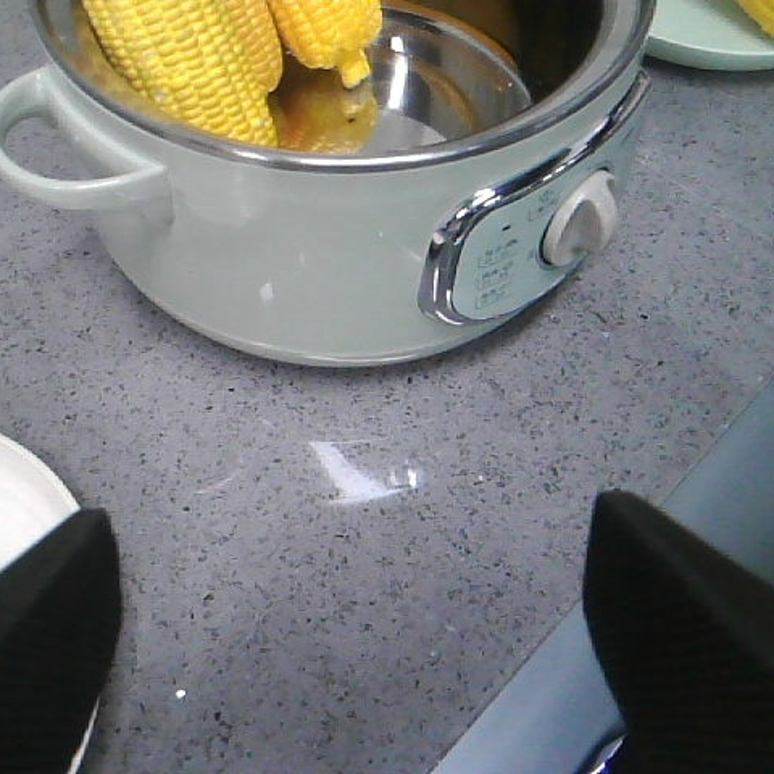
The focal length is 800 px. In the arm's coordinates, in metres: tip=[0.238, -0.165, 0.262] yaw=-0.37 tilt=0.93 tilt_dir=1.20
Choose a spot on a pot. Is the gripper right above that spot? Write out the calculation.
Pot: at (392, 250)
Going straight down, the gripper lands at: (332, 726)
Gap right in the picture ≈ 0.017 m
Gap up in the picture ≈ 0.139 m
Picture right, in the arm's axes = (cos(yaw), sin(yaw)) = (cos(-0.37), sin(-0.37)) = (0.932, -0.362)
Picture up, in the arm's axes = (-sin(yaw), cos(yaw)) = (0.362, 0.932)
Move = gap right × picture right + gap up × picture up = 0.017 × (0.932, -0.362) + 0.139 × (0.362, 0.932) = (0.066, 0.123) m
Target = tip + move = (0.238, -0.165) + (0.066, 0.123) = (0.304, -0.042) m
Distance to move = √(0.066² + 0.123²) = 0.140 m
Lined up (within 0.02 m)? 0.140 ≥ 0.02, so no
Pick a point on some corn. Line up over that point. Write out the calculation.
Corn: at (328, 33)
Going straight down, the gripper lands at: (332, 726)
Gap right in the picture ≈ -0.007 m
Gap up in the picture ≈ 0.265 m
Picture right, in the arm's axes = (cos(yaw), sin(yaw)) = (cos(-0.37), sin(-0.37)) = (0.932, -0.362)
Picture up, in the arm's axes = (-sin(yaw), cos(yaw)) = (0.362, 0.932)
Move = gap right × picture right + gap up × picture up = -0.007 × (0.932, -0.362) + 0.265 × (0.362, 0.932) = (0.089, 0.250) m
Target = tip + move = (0.238, -0.165) + (0.089, 0.250) = (0.327, 0.085) m
Distance to move = √(0.089² + 0.250²) = 0.265 m
Lined up to begin with (within 0.02 m)? 0.265 ≥ 0.02, so no
